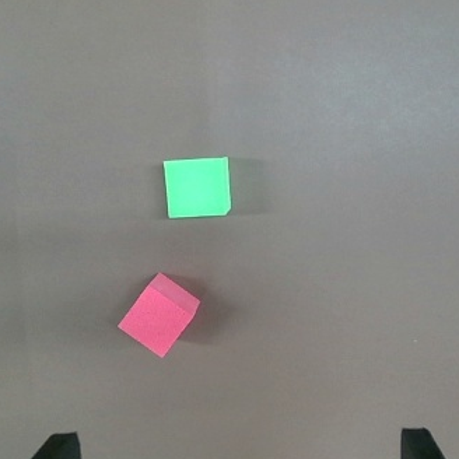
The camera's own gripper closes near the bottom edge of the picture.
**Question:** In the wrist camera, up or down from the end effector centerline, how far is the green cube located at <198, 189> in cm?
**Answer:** up 6.8

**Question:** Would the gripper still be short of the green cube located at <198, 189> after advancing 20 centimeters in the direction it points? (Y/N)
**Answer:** Y.

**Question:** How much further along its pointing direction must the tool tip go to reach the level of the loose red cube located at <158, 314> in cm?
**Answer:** 41.8

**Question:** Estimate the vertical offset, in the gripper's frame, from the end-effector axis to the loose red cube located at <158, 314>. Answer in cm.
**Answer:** down 6.6

